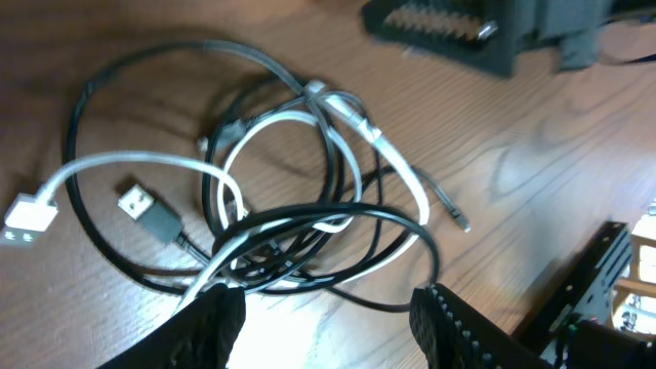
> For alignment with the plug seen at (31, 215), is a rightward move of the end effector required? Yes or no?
No
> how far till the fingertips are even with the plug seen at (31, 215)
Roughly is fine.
6 centimetres
